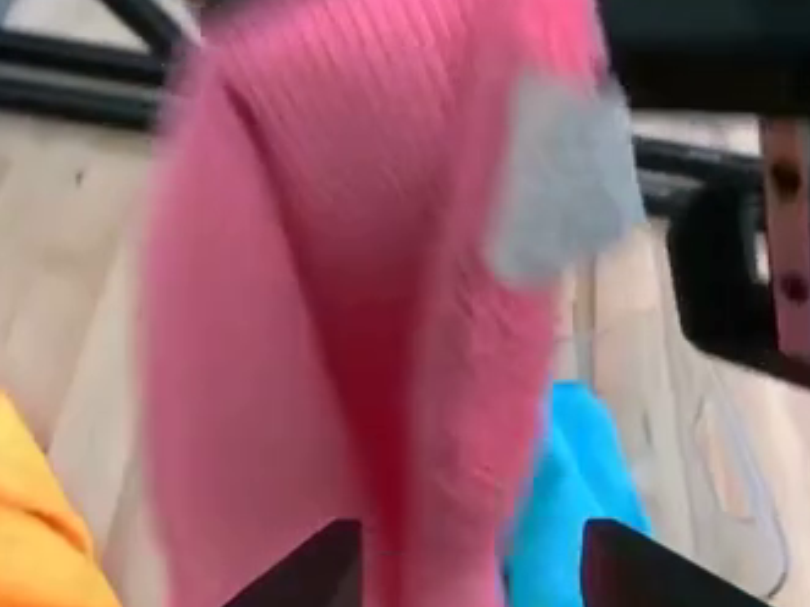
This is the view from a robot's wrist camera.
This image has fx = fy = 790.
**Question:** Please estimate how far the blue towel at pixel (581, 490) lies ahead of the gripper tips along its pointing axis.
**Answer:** 298 millimeters

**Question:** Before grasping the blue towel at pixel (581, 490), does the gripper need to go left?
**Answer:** No

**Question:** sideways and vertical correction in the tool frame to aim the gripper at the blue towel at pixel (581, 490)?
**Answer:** 84 millimeters right, then 137 millimeters down

